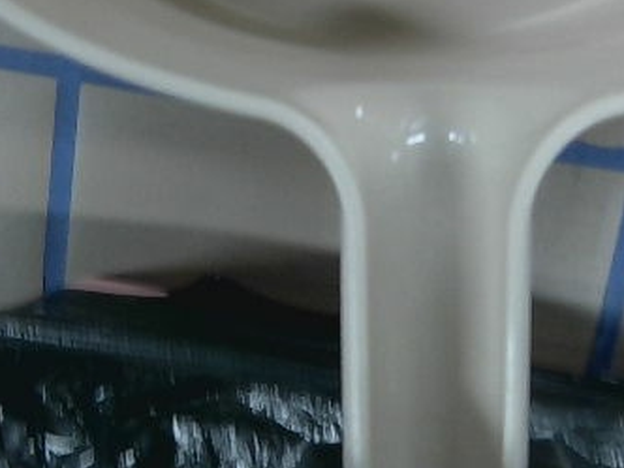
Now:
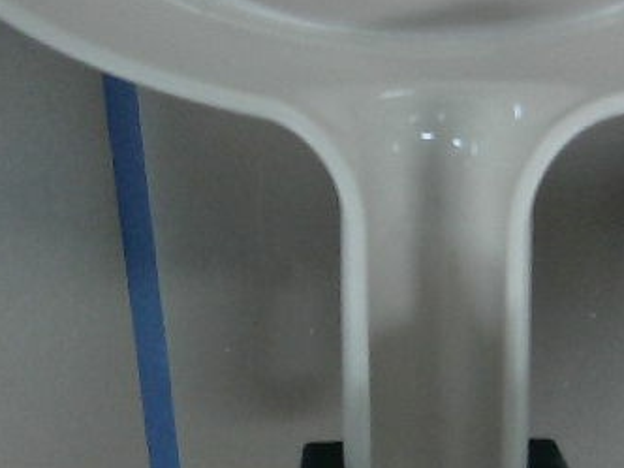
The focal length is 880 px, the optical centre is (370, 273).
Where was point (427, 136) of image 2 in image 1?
moved
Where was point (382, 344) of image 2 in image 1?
moved
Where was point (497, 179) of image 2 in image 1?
moved
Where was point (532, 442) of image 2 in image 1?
on the gripper
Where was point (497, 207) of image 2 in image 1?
moved
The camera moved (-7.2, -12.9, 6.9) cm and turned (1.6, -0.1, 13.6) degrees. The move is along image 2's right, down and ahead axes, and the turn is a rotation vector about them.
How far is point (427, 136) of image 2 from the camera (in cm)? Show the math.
In image 1: it moved, so can't triangulate
Depth ≈ 14.7 cm
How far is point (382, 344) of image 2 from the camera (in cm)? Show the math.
In image 1: it moved, so can't triangulate
Depth ≈ 14.5 cm
